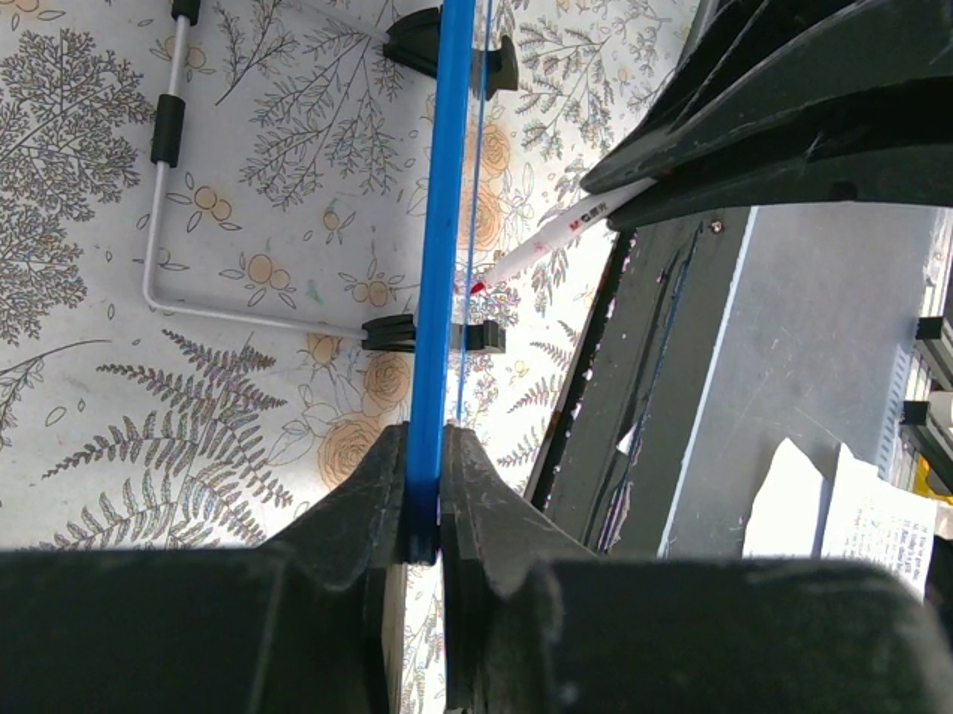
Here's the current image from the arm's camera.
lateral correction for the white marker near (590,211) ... right
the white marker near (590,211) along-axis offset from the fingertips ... 4.3in
